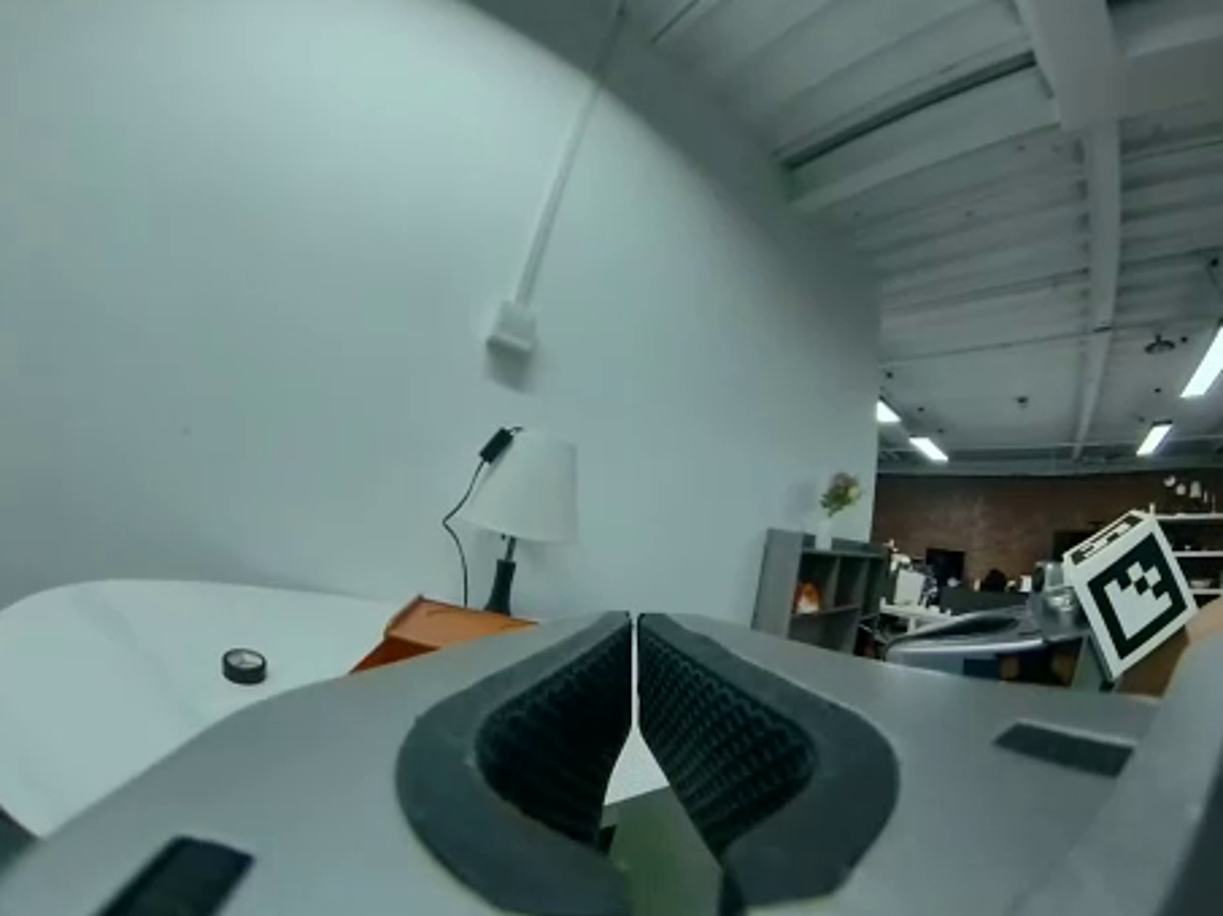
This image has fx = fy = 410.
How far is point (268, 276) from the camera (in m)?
0.560
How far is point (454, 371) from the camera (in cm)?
76.5
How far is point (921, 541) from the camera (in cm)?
458.9
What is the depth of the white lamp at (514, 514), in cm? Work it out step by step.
Actual span: about 13.8 cm
Opposite edges: (480, 487), (547, 541)
Span in pixels = sqrt((547 - 480)^2 + (541 - 487)^2) = 86 px
Depth = focal length * actual span / span in pixels = 410 * 13.8 / 86 = 65.8 cm
